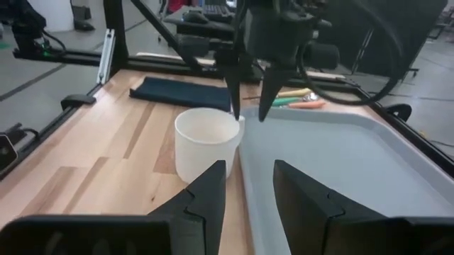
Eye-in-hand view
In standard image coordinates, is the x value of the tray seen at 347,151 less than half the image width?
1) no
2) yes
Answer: 1)
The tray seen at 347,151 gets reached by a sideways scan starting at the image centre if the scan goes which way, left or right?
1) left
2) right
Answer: 2)
